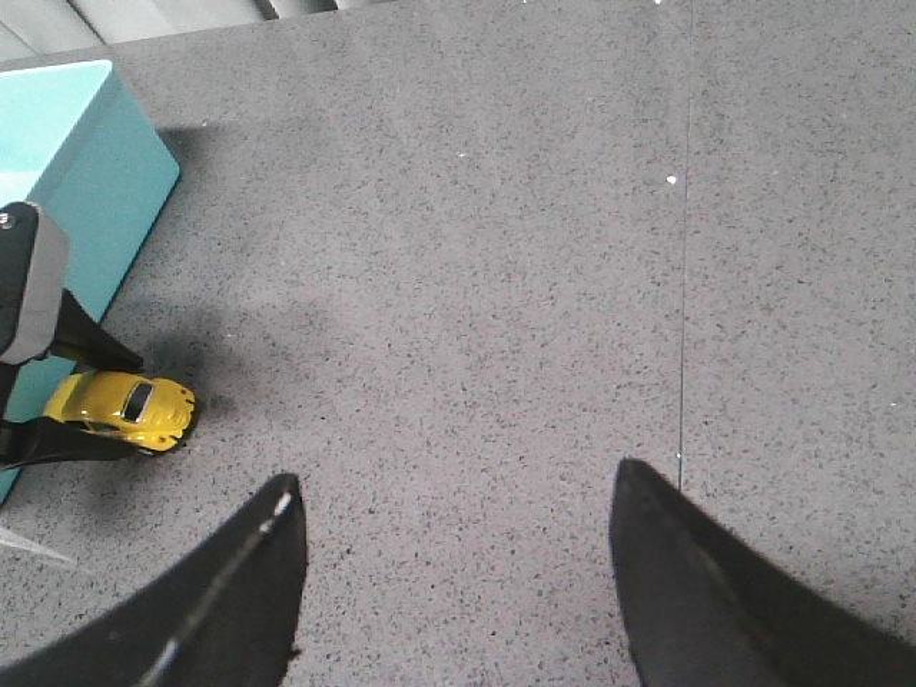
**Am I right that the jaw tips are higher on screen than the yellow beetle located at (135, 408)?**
No.

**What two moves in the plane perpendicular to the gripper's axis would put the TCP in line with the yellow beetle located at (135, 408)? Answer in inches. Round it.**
8in to the left, then 5in down.

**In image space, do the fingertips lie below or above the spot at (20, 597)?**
Above.

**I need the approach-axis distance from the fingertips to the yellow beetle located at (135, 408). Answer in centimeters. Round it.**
28cm.

